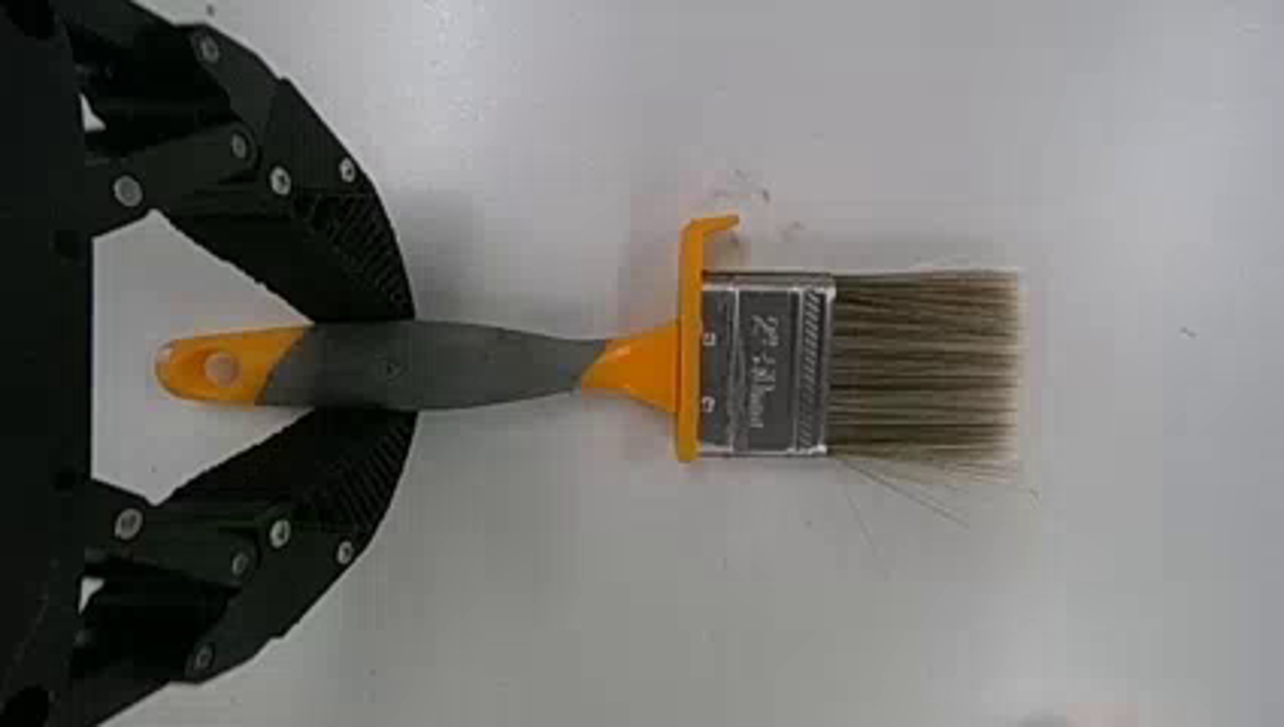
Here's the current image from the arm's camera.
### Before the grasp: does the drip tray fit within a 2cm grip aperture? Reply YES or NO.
No drip tray in this image

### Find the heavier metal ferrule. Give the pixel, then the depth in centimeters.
(767,365), 17.0cm

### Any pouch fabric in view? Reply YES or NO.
NO

